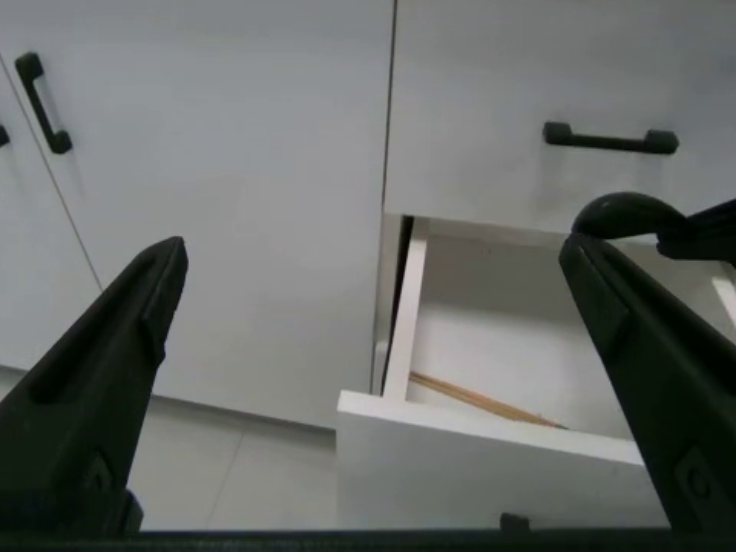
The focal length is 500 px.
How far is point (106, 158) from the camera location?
53.1 cm

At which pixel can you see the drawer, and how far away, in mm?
[466,437], 348 mm

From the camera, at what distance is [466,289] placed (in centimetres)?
68.5

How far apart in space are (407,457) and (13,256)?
60.1 cm

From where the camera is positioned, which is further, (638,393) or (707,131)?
(707,131)

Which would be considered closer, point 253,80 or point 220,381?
point 253,80

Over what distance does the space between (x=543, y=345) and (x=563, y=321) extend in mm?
53

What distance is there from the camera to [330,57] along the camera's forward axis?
431 millimetres

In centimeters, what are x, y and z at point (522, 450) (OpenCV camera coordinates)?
(10.4, 11.9, 34.8)

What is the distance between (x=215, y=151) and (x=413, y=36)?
0.222 metres

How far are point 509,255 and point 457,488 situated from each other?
0.413 metres

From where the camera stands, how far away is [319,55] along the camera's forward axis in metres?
0.432

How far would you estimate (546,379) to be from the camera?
1.945 ft

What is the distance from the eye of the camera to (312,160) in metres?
0.496

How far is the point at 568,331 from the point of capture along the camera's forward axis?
64.5 cm

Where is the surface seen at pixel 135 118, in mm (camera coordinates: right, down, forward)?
(-233, -157, 496)

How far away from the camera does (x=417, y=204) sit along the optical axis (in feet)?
1.677
